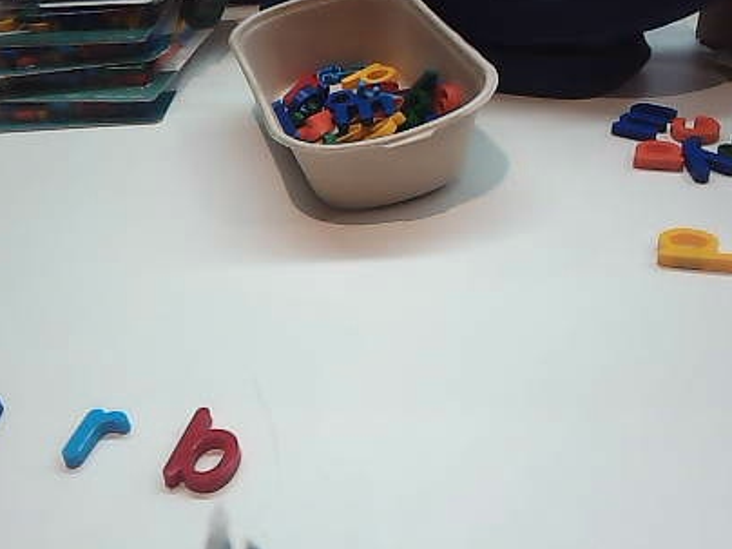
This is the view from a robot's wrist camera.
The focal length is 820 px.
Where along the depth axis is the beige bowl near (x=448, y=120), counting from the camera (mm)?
Estimated at 374 mm.

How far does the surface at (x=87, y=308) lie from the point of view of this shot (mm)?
Estimated at 363 mm.

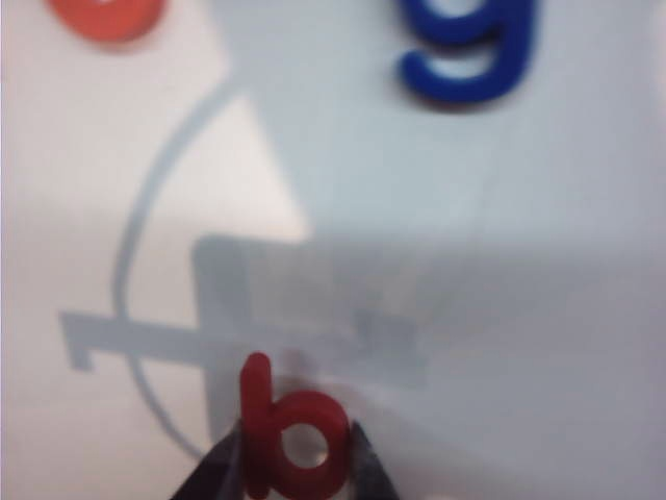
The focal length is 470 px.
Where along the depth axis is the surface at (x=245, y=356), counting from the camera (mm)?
Estimated at 115 mm.

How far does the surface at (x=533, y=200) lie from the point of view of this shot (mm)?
Estimated at 88 mm.

